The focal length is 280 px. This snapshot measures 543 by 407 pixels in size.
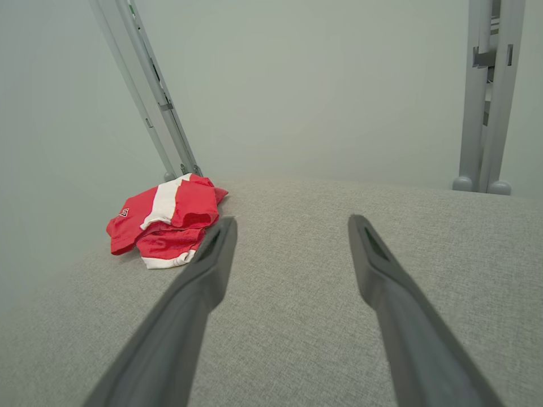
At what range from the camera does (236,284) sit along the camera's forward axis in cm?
29.1

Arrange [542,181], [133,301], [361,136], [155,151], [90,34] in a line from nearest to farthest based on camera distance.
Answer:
1. [133,301]
2. [542,181]
3. [361,136]
4. [90,34]
5. [155,151]

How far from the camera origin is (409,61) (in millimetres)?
567

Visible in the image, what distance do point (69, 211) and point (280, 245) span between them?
90.2 centimetres

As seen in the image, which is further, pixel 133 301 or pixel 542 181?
pixel 542 181

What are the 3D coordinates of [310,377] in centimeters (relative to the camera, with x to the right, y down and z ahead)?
(2.8, 12.1, 19.2)

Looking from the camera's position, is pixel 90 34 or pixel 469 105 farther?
pixel 90 34

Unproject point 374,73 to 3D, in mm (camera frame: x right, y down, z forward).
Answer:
(235, -297, 620)

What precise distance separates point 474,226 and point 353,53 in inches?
19.98

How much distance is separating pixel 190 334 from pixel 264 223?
12.20 inches

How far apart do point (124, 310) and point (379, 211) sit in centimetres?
31.9

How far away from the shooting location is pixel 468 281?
0.22 m

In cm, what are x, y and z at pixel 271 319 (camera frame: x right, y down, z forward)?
(0.1, 10.1, 24.2)

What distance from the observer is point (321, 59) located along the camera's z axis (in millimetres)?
677

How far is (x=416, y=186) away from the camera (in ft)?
2.28

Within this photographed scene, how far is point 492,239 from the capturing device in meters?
0.26

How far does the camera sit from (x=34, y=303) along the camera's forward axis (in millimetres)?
385

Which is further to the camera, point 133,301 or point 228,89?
point 228,89

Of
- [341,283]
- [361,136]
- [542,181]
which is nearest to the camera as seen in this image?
[341,283]

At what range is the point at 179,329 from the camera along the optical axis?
0.07 metres

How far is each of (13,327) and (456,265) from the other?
1.702 feet

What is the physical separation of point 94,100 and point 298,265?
3.236 ft

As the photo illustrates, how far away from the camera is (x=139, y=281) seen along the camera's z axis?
34.7 cm
